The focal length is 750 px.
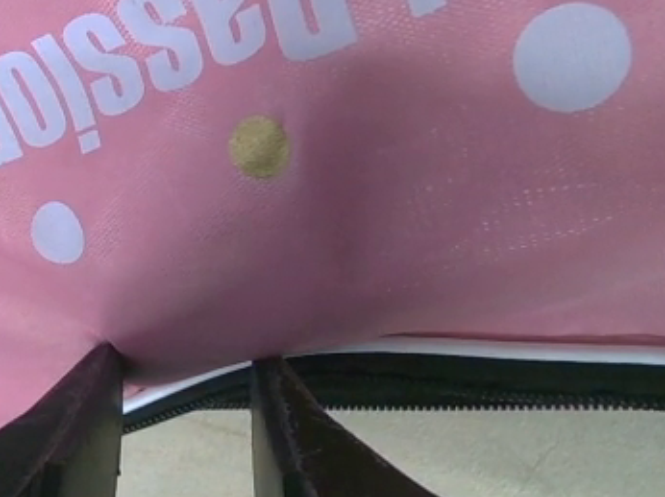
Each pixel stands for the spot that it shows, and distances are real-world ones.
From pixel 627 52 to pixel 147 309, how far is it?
8.8 centimetres

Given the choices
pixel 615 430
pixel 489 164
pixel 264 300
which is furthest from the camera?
pixel 615 430

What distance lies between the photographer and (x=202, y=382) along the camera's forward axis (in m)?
0.15

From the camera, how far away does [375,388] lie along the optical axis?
148 millimetres

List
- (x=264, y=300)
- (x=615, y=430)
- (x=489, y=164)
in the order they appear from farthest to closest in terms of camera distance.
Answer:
(x=615, y=430)
(x=264, y=300)
(x=489, y=164)

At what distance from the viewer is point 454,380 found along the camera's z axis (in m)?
0.14

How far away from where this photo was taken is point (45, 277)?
134mm

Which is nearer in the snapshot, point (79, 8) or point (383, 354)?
point (79, 8)

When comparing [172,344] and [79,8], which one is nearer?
[79,8]

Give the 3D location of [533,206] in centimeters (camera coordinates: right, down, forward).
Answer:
(2.8, -0.6, 11.0)

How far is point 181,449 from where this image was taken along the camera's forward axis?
0.19m

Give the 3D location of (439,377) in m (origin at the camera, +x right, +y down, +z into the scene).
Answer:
(0.019, 0.024, 0.144)

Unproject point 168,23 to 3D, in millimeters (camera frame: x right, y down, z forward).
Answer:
(-24, -33, 106)

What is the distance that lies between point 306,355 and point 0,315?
6.2 cm

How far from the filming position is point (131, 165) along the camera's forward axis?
11.9 centimetres

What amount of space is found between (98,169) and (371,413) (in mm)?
80

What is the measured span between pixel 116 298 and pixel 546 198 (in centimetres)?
7.6

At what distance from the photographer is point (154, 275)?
12.9 cm

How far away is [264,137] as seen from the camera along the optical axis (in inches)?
4.38

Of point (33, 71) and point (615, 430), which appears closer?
point (33, 71)

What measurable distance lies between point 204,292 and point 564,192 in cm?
6.0

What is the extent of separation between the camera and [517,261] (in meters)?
0.12

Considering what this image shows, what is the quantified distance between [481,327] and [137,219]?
0.06 metres
